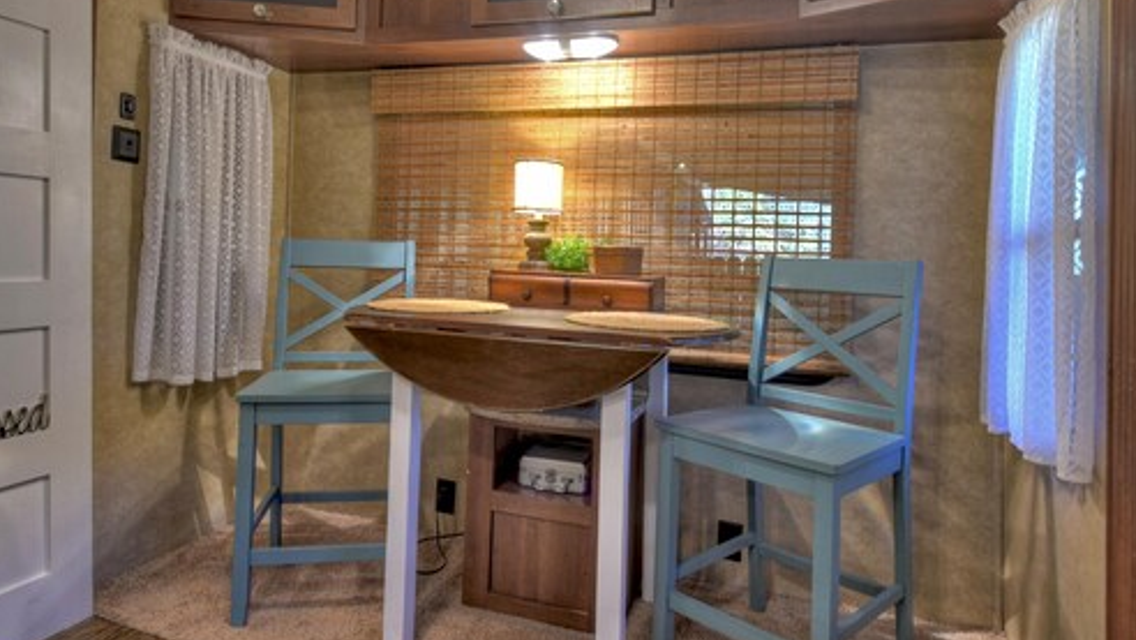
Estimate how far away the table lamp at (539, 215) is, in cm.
236.5
